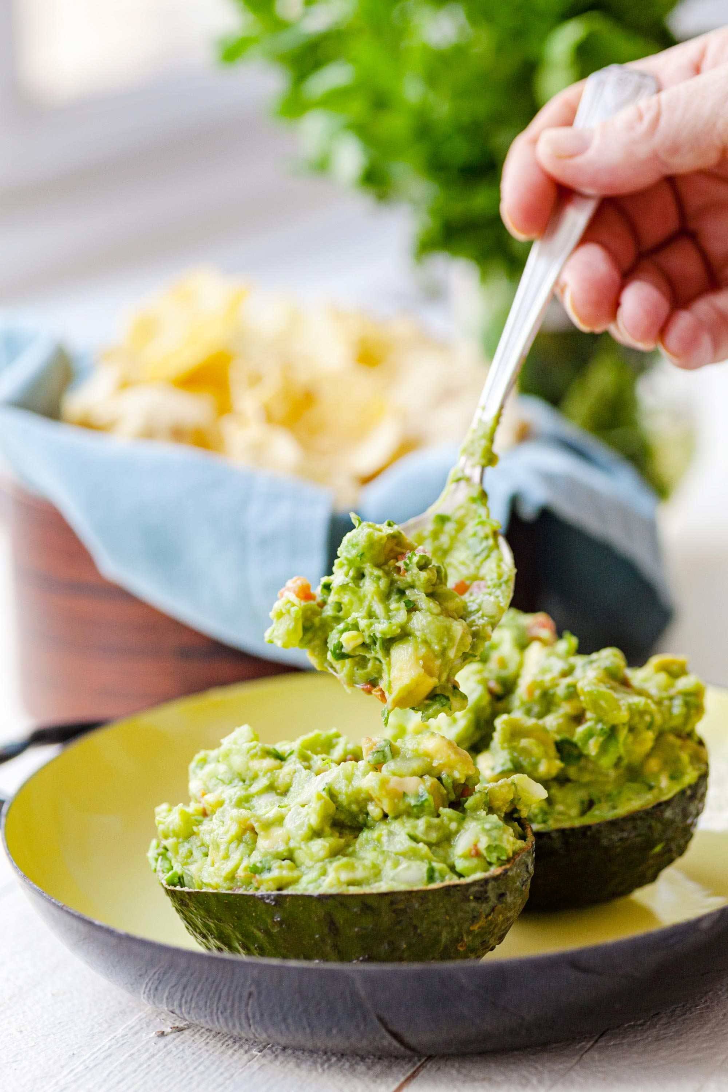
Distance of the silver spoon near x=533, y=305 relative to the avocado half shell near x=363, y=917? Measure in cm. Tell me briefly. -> Around 21.0 cm.
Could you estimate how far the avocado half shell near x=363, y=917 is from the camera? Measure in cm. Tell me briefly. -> The camera is 43.4 cm from the avocado half shell near x=363, y=917.
